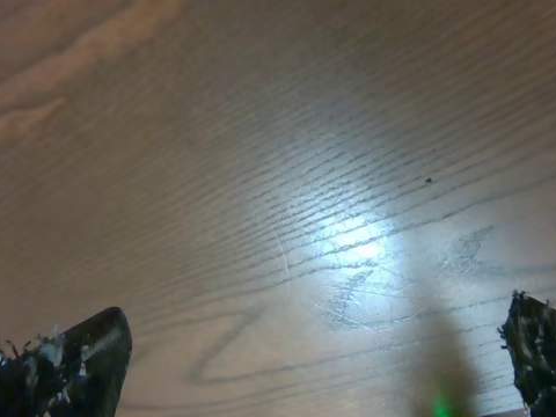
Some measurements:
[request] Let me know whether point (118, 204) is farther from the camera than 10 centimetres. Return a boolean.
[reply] True
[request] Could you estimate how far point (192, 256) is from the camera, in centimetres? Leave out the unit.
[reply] 26.3
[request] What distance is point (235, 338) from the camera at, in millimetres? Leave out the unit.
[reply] 292
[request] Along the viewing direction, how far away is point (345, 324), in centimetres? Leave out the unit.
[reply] 26.5
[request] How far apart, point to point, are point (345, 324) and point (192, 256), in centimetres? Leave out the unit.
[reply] 11.7
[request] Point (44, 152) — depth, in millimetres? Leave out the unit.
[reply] 248
